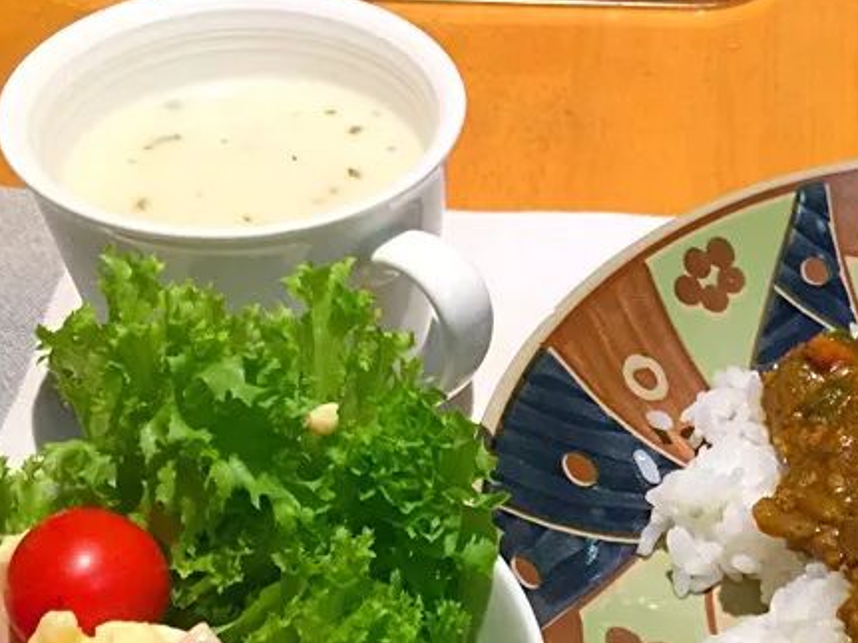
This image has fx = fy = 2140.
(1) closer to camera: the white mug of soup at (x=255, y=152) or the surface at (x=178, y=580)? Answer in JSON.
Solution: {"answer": "surface at (x=178, y=580)"}
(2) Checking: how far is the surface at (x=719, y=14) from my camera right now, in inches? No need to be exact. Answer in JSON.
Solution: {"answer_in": 27}
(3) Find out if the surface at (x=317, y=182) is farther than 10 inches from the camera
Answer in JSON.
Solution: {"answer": true}
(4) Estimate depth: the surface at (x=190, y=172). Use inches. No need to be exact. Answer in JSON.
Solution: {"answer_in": 19}
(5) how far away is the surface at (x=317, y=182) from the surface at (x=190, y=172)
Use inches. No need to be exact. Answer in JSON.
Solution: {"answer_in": 1}
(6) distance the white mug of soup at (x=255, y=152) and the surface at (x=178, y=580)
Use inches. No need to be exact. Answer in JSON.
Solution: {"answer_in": 5}
